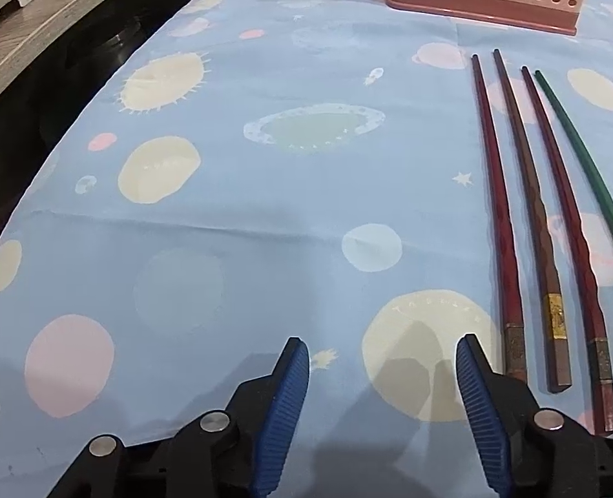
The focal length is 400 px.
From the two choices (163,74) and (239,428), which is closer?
(239,428)

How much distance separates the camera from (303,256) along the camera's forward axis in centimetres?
16.2

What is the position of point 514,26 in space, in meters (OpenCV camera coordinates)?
(0.171, -0.195, 0.270)

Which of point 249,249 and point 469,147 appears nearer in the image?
point 249,249

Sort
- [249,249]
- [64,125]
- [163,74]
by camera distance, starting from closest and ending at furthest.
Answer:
[249,249] → [163,74] → [64,125]

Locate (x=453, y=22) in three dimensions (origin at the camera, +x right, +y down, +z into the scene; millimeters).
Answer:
(113, -186, 270)

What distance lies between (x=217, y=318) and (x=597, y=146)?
0.746ft

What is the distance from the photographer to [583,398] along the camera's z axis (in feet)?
0.377

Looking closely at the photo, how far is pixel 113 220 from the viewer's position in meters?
0.182

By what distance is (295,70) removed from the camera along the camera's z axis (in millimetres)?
237

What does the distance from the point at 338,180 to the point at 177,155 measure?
8.9 cm

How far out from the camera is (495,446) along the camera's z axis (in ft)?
0.233

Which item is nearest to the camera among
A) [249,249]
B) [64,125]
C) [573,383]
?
[573,383]

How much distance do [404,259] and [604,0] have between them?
0.533m

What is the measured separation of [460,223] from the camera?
0.163 m

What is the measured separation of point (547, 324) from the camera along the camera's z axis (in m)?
0.132

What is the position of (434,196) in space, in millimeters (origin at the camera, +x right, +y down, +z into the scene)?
(58, -24, 173)

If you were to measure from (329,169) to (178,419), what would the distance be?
5.03 inches

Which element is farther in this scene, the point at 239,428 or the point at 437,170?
the point at 437,170

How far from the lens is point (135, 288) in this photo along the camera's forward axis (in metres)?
0.160

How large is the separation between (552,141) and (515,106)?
0.034m

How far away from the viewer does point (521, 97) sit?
0.211 metres

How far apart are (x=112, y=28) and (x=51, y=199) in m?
0.391
